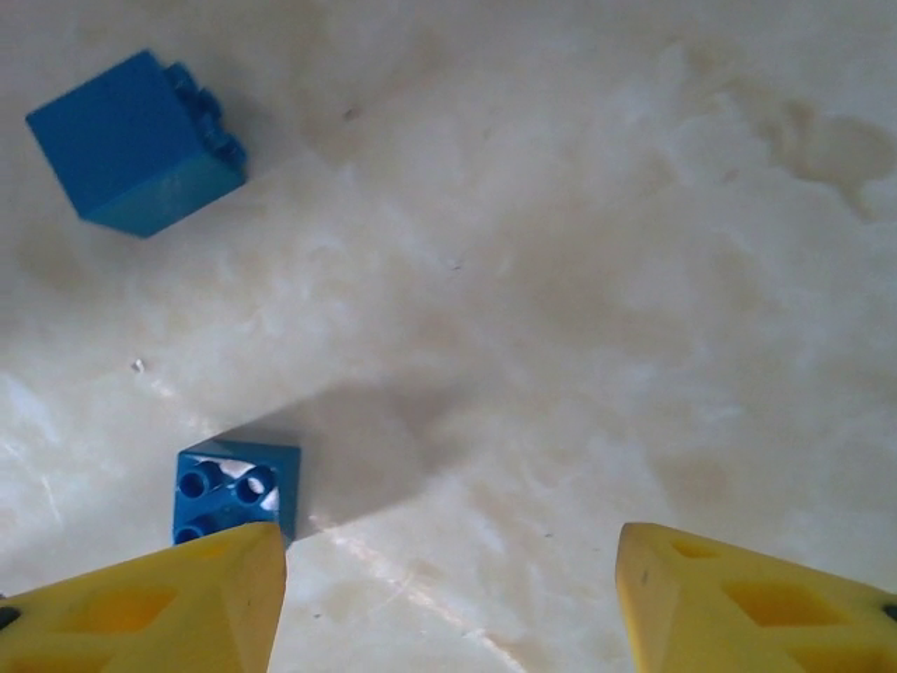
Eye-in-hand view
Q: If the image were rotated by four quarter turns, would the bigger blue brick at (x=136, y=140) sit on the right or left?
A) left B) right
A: A)
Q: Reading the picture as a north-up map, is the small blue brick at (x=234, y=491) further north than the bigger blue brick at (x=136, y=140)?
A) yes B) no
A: B)
